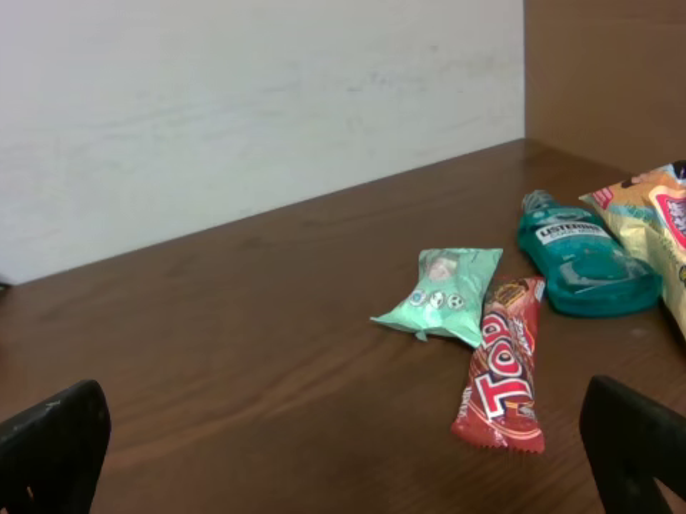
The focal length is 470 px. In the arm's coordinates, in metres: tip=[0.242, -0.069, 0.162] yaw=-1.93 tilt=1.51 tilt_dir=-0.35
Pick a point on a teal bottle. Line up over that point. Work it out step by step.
Teal bottle: pixel (602, 283)
Spot straight below the gripper: below the image
Error right in the image ≈ 0.173 m
Error up in the image ≈ 0.226 m
Image right, in the arm's axes = (cos(yaw), sin(yaw)) = (cos(-1.93), sin(-1.93)) = (-0.352, -0.936)
Image up, in the arm's axes = (-sin(yaw), cos(yaw)) = (0.936, -0.352)
Move = error right × image right + error up × image up = 0.173 × (-0.352, -0.936) + 0.226 × (0.936, -0.352) = (0.151, -0.241) m
Target = tip + move = (0.242, -0.069) + (0.151, -0.241) = (0.393, -0.310) m
Length of the move = √(0.151² + (-0.241)²) = 0.284 m
Lined up before moving (within 0.02 m)? 0.284 ≥ 0.02, so no
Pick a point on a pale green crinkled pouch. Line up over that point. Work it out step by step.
Pale green crinkled pouch: pixel (439, 311)
Spot straight below the gripper: below the image
Error right in the image ≈ 0.051 m
Error up in the image ≈ 0.221 m
Image right, in the arm's axes = (cos(yaw), sin(yaw)) = (cos(-1.93), sin(-1.93)) = (-0.352, -0.936)
Image up, in the arm's axes = (-sin(yaw), cos(yaw)) = (0.936, -0.352)
Move = error right × image right + error up × image up = 0.051 × (-0.352, -0.936) + 0.221 × (0.936, -0.352) = (0.189, -0.126) m
Target = tip + move = (0.242, -0.069) + (0.189, -0.126) = (0.431, -0.195) m
Length of the move = √(0.189² + (-0.126)²) = 0.227 m
Lined up before moving (within 0.02 m)? 0.227 ≥ 0.02, so no
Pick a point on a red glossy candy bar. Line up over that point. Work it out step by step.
Red glossy candy bar: pixel (496, 423)
Spot straight below the gripper: below the image
Error right in the image ≈ 0.065 m
Error up in the image ≈ 0.127 m
Image right, in the arm's axes = (cos(yaw), sin(yaw)) = (cos(-1.93), sin(-1.93)) = (-0.352, -0.936)
Image up, in the arm's axes = (-sin(yaw), cos(yaw)) = (0.936, -0.352)
Move = error right × image right + error up × image up = 0.065 × (-0.352, -0.936) + 0.127 × (0.936, -0.352) = (0.096, -0.106) m
Target = tip + move = (0.242, -0.069) + (0.096, -0.106) = (0.338, -0.175) m
Length of the move = √(0.096² + (-0.106)²) = 0.143 m
Lined up before moving (within 0.02 m)? 0.143 ≥ 0.02, so no
